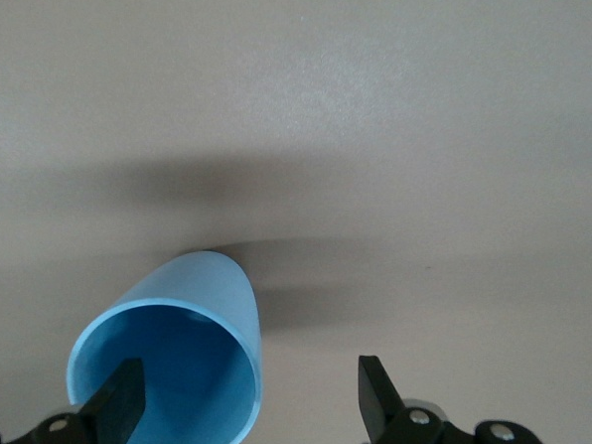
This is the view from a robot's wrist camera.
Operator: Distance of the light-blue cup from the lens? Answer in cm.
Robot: Approximately 25.7 cm.
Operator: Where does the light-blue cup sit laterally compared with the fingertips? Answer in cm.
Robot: Left: 4.7 cm.
